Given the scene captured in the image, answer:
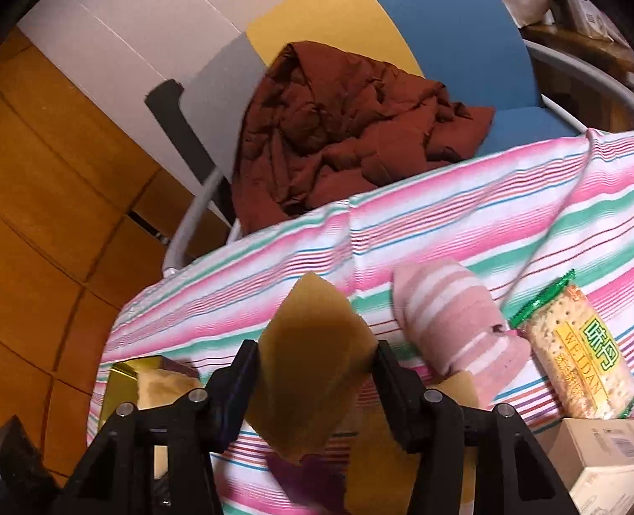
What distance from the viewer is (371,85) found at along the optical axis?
0.464 metres

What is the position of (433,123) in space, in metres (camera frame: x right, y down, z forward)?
(0.211, -0.248, 0.392)

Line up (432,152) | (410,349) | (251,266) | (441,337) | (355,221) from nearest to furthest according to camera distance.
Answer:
(441,337)
(410,349)
(355,221)
(251,266)
(432,152)

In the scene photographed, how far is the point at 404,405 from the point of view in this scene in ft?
0.227

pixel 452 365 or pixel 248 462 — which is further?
pixel 248 462

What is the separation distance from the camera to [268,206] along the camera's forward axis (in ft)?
2.131

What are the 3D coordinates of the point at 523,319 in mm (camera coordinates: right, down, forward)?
(127, 35, 118)

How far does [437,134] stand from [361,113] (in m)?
0.164

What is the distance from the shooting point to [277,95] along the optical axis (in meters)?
0.602

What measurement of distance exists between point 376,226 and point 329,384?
0.175m

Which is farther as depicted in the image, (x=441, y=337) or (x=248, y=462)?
(x=248, y=462)

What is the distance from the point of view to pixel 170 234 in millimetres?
1146

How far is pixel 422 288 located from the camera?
14.1 cm

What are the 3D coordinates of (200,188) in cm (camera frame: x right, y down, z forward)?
(-64.8, -39.8, 131.5)

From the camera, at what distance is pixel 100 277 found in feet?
2.520

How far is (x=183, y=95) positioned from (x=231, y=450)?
1.030 m

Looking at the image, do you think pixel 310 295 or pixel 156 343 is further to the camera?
pixel 156 343

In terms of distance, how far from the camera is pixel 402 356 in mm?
157

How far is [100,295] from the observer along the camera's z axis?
74.8 cm

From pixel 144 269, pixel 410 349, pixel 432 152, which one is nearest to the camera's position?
pixel 410 349

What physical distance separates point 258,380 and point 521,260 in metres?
0.187

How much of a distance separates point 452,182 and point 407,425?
0.226 metres

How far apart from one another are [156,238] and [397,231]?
3.903ft
